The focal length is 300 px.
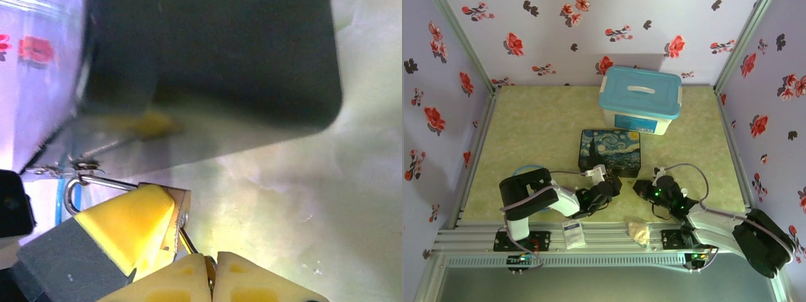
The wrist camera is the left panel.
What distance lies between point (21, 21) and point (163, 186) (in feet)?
2.752

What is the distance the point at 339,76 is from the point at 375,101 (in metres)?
0.015

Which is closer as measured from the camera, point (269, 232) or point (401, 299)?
point (401, 299)

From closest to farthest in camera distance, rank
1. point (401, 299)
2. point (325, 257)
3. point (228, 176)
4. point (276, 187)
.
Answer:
point (401, 299)
point (325, 257)
point (276, 187)
point (228, 176)

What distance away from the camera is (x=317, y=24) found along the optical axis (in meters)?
0.097

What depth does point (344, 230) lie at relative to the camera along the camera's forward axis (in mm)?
100

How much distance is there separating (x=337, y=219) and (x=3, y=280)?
0.465ft

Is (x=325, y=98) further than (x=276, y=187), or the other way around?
(x=276, y=187)

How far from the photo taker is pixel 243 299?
7.2cm

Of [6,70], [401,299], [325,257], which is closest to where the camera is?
[401,299]

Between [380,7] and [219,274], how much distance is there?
9.4 centimetres

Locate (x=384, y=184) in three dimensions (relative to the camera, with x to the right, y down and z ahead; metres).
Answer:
(0.056, 0.010, 0.090)

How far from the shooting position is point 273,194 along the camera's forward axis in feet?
0.415

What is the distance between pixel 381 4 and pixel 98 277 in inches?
5.52

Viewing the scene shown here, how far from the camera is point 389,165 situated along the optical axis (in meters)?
0.089

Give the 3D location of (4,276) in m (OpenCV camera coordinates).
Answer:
(-0.088, 0.056, 0.134)

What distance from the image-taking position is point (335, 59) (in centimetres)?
10.2

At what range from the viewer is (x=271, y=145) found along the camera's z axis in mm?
129

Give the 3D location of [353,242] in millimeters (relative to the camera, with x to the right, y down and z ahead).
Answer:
(50, 30, 97)

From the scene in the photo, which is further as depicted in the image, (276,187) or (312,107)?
(276,187)

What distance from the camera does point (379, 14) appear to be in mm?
94

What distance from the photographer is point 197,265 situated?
3.21 inches
